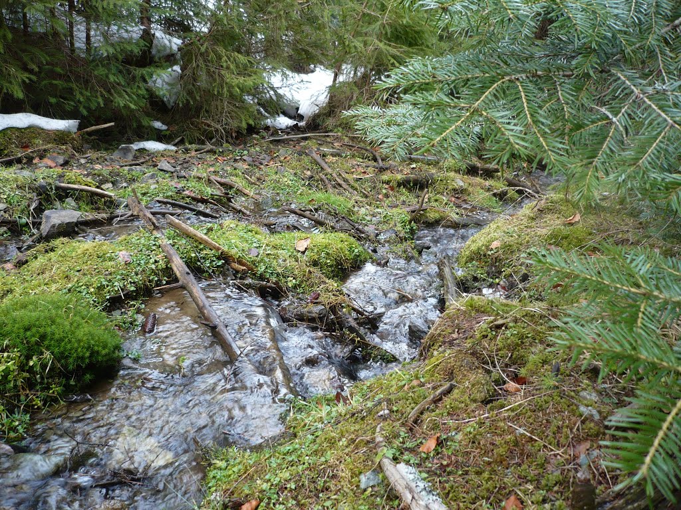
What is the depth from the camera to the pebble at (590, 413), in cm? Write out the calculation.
Edge pixels: (578, 408), (599, 415)
Actual size across the view: about 9.8 cm
Apparent size = sqrt((599 - 578)^2 + (415 - 408)^2) = 22 px
Focal length: about 410 px
Depth = focal length * actual size / apparent size = 410 * 9.8 / 22 = 182.6 cm
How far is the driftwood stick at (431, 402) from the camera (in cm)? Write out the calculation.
Edge pixels: (405, 424), (453, 382)
Actual size across the view: about 33.5 cm
Apparent size = sqrt((453 - 405)^2 + (424 - 382)^2) = 64 px
Depth = focal length * actual size / apparent size = 410 * 33.5 / 64 = 214.6 cm
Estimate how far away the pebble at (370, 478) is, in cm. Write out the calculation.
Edge pixels: (359, 483), (380, 475)
Actual size across the view: about 10.2 cm
Apparent size = sqrt((380 - 359)^2 + (483 - 475)^2) = 22 px
Depth = focal length * actual size / apparent size = 410 * 10.2 / 22 = 190.1 cm
